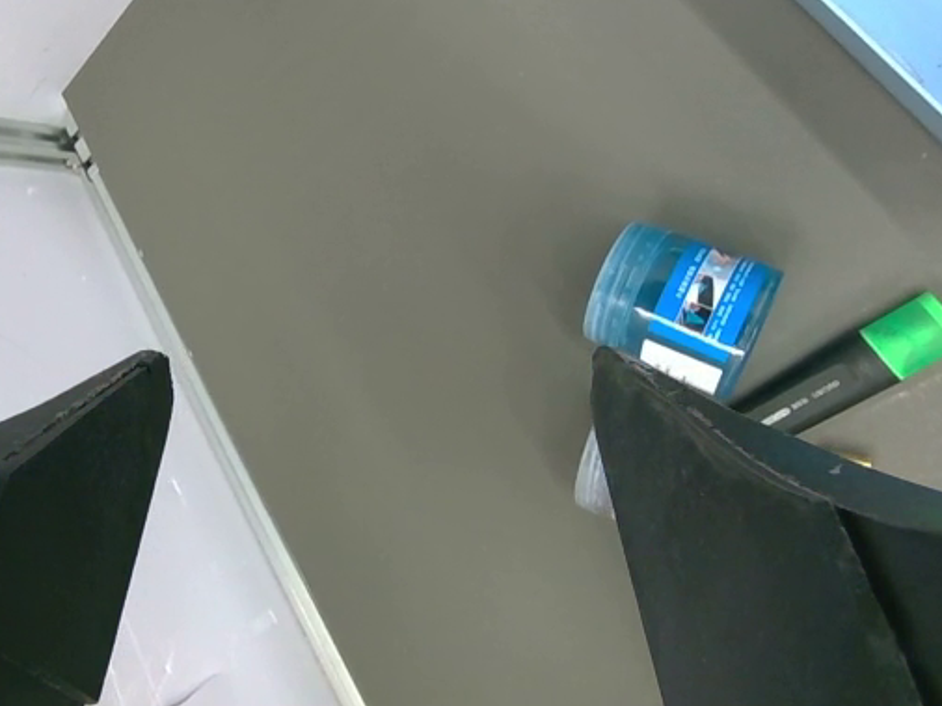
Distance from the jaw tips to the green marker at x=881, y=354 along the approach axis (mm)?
Estimated 100 millimetres.

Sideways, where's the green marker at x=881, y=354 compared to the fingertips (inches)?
It's 8.9 inches to the right.

